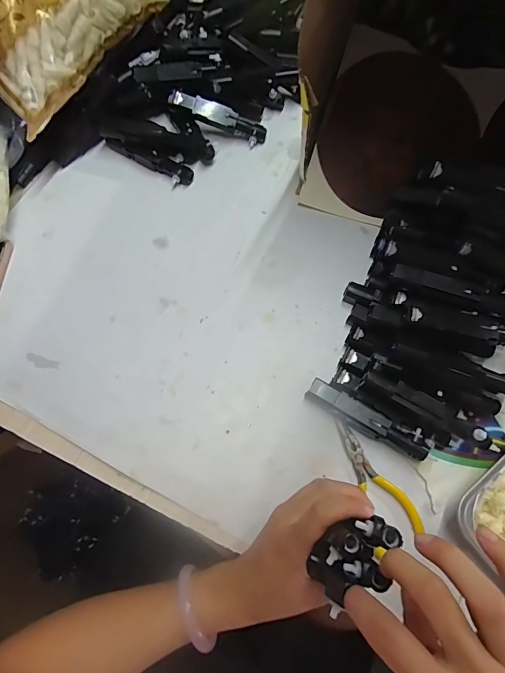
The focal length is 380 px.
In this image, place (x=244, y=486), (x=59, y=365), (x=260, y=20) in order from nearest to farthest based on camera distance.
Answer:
(x=244, y=486) → (x=59, y=365) → (x=260, y=20)

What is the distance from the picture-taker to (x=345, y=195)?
44.9 centimetres

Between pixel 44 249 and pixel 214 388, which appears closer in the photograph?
pixel 214 388

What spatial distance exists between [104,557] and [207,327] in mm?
820

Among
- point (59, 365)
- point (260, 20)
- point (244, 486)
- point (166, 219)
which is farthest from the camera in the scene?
point (260, 20)

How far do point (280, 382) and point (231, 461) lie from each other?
91mm

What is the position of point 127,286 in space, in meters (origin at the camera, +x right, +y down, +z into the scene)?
(-0.141, -0.056, 0.426)

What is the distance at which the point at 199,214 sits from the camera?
454 mm

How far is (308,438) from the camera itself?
37.0cm

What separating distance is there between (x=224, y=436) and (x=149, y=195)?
30.2 cm

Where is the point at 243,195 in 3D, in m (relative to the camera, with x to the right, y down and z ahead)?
(-0.011, -0.172, 0.462)

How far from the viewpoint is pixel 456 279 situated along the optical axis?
1.167ft

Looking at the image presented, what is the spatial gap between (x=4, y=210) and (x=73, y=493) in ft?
2.405

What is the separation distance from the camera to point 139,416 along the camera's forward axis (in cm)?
37.7

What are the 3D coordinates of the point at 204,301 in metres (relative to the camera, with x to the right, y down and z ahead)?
(-0.053, -0.038, 0.417)

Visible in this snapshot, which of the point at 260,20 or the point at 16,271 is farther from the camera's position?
the point at 260,20

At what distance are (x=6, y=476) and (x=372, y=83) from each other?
0.917m

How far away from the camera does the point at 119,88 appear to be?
0.453 meters

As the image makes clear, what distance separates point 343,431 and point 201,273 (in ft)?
0.745

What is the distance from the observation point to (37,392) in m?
0.388

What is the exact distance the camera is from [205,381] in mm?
390

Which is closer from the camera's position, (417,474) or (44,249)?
(417,474)

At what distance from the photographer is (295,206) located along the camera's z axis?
0.453m
